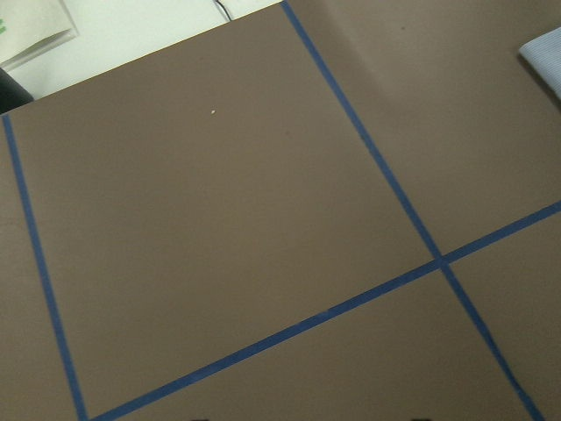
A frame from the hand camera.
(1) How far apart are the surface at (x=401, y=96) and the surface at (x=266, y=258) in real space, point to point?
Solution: Approximately 10 inches.
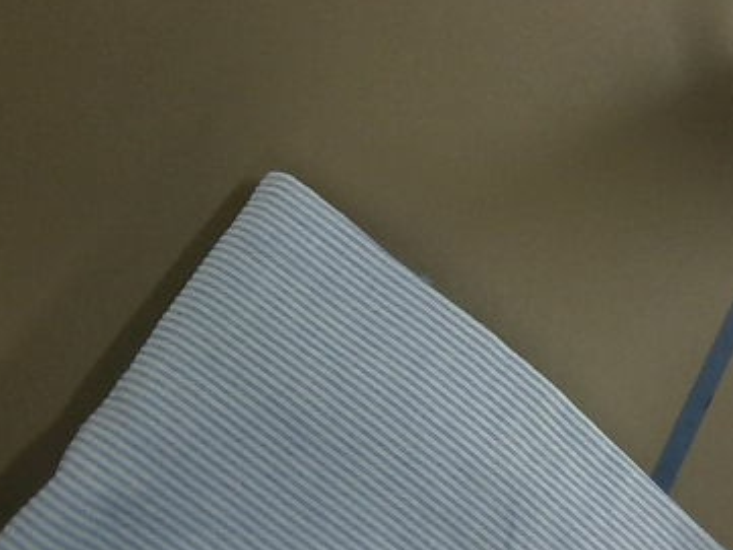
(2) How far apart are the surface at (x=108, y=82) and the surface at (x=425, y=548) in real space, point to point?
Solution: Approximately 6 inches.
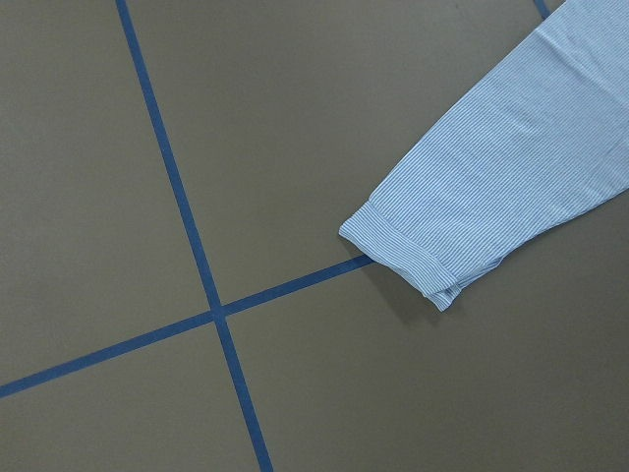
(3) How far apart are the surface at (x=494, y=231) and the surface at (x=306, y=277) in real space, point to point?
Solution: Approximately 7 inches.
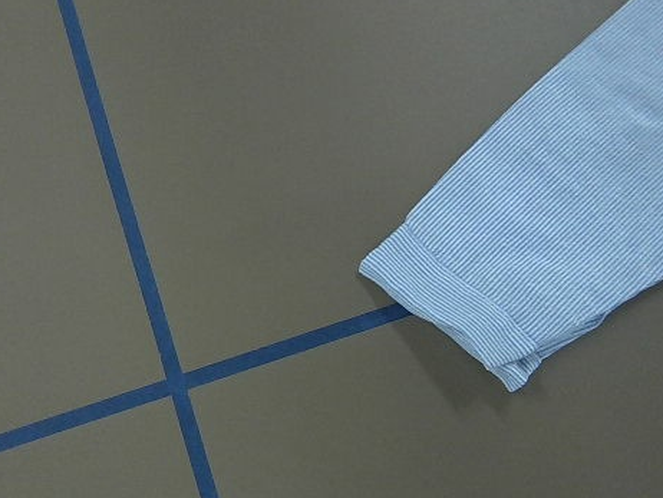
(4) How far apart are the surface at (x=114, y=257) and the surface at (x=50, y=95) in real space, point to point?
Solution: Approximately 5 inches.
